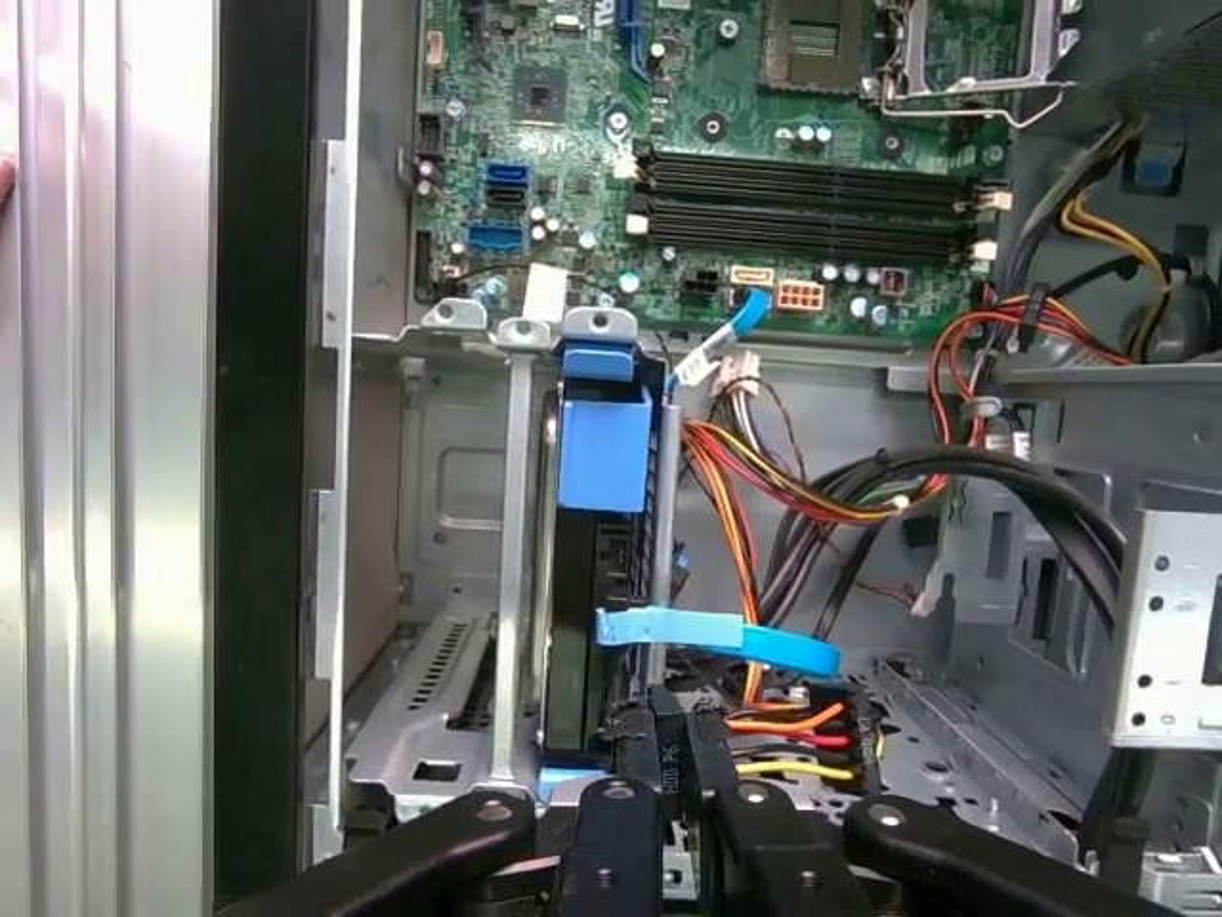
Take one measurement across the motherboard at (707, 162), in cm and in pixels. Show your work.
True size ≈ 24.5 cm
Opposite edges: (412, 149), (1005, 176)
Size in pixels = √((1005 − 412)² + (176 − 149)²) = 594 px
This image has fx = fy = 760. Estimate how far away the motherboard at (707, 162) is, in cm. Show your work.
Distance = focal length × true size / size in pixels = 760 × 24.5 / 594 = 31.3 cm
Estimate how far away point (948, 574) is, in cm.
29.4
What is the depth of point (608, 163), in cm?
31.0
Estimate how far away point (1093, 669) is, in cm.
24.7
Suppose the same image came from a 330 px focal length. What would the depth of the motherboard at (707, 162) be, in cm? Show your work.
Distance = focal length × true size / size in pixels = 330 × 24.5 / 594 = 13.6 cm
